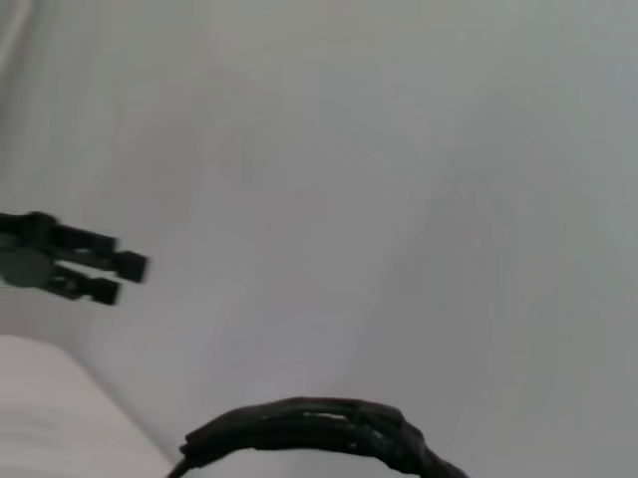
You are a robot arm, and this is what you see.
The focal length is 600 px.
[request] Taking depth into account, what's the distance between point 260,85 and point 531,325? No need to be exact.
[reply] 41 centimetres
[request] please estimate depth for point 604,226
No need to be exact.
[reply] 44 centimetres
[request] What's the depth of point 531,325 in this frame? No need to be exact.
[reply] 46 centimetres
